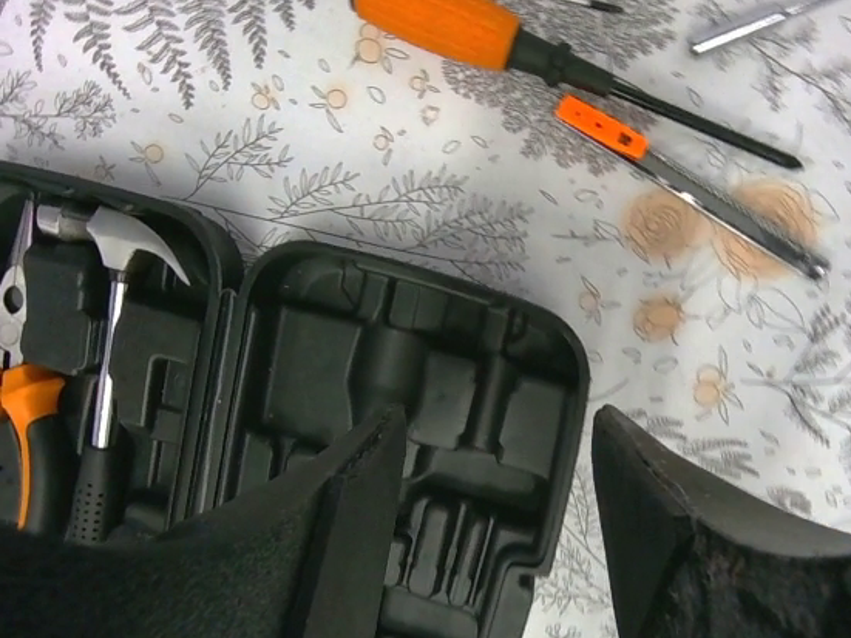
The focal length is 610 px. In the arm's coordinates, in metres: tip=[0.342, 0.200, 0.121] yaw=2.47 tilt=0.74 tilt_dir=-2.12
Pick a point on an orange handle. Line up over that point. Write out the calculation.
Orange handle: at (413, 2)
Where the gripper would land: (526, 355)
Gap right in the image ~ -0.041 m
Gap up in the image ~ 0.132 m
Image right, in the arm's axes = (cos(yaw), sin(yaw)) = (cos(2.47), sin(2.47)) = (-0.783, 0.622)
Image up, in the arm's axes = (-sin(yaw), cos(yaw)) = (-0.622, -0.783)
Move = gap right * image right + gap up * image up = -0.041 * (-0.783, 0.622) + 0.132 * (-0.622, -0.783) = (-0.050, -0.129) m
New position = tip + move = (0.342, 0.200) + (-0.050, -0.129) = (0.292, 0.071) m
Length of the move = sqrt((-0.050)**2 + (-0.129)**2) = 0.138 m
Lined up before the move (within 0.02 m)? 0.138 >= 0.02, so no
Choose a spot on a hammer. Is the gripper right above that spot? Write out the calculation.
Hammer: at (118, 234)
Where the gripper would land: (526, 355)
Gap right in the image ~ -0.168 m
Gap up in the image ~ 0.049 m
Image right, in the arm's axes = (cos(yaw), sin(yaw)) = (cos(2.47), sin(2.47)) = (-0.783, 0.622)
Image up, in the arm's axes = (-sin(yaw), cos(yaw)) = (-0.622, -0.783)
Move = gap right * image right + gap up * image up = -0.168 * (-0.783, 0.622) + 0.049 * (-0.622, -0.783) = (0.101, -0.143) m
New position = tip + move = (0.342, 0.200) + (0.101, -0.143) = (0.443, 0.057) m
Length of the move = sqrt(0.101**2 + (-0.143)**2) = 0.175 m
Lined up (within 0.02 m)? 0.175 >= 0.02, so no
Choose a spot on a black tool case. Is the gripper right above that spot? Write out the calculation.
Black tool case: at (241, 371)
Where the gripper would land: (526, 355)
Gap right in the image ~ -0.119 m
Gap up in the image ~ -0.008 m
Image right, in the arm's axes = (cos(yaw), sin(yaw)) = (cos(2.47), sin(2.47)) = (-0.783, 0.622)
Image up, in the arm's axes = (-sin(yaw), cos(yaw)) = (-0.622, -0.783)
Move = gap right * image right + gap up * image up = -0.119 * (-0.783, 0.622) + (-0.008) * (-0.622, -0.783) = (0.098, -0.068) m
New position = tip + move = (0.342, 0.200) + (0.098, -0.068) = (0.440, 0.132) m
Length of the move = sqrt(0.098**2 + (-0.068)**2) = 0.119 m
Lined up (within 0.02 m)? 0.119 >= 0.02, so no
